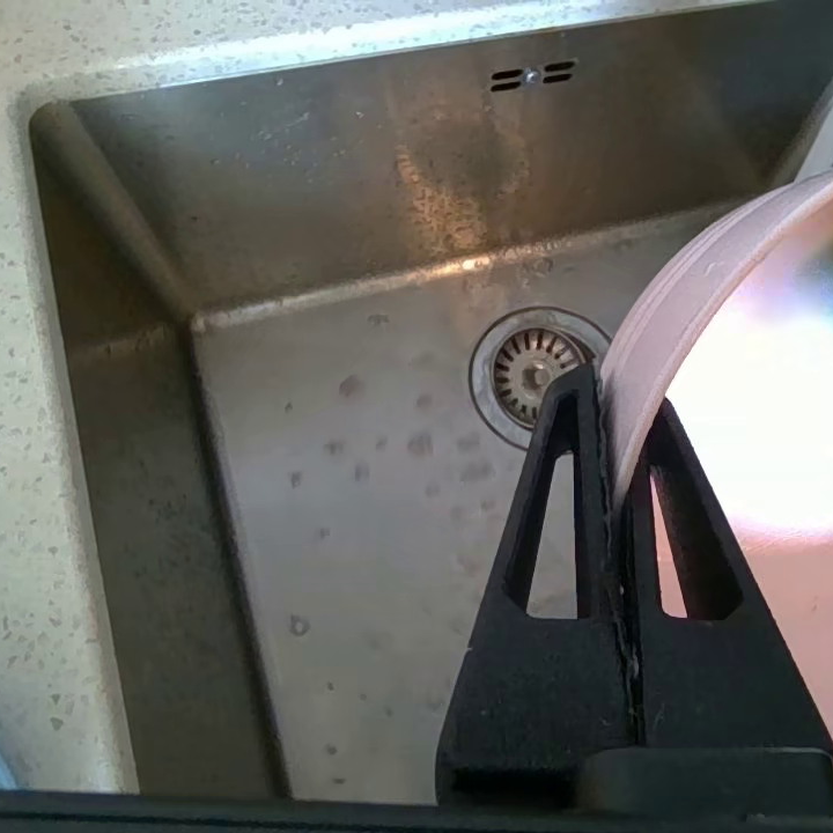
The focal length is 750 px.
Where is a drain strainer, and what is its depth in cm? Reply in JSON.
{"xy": [542, 339], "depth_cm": 54.9}
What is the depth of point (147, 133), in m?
0.373
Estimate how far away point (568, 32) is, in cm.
39.6
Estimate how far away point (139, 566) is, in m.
0.330
